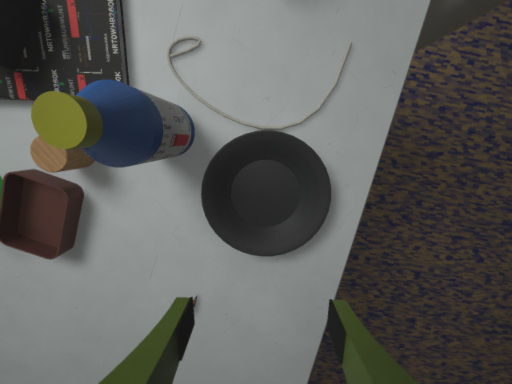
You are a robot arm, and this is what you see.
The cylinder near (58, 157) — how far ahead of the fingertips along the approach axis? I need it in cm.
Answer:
13.4cm.
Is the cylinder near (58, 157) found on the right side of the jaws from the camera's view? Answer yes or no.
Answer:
No.
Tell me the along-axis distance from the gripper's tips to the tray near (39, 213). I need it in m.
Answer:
0.174m.
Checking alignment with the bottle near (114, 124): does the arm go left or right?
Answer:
Left.
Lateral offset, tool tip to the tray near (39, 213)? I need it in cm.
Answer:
28.8cm left.
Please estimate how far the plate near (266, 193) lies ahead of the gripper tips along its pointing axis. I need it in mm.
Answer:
175mm.
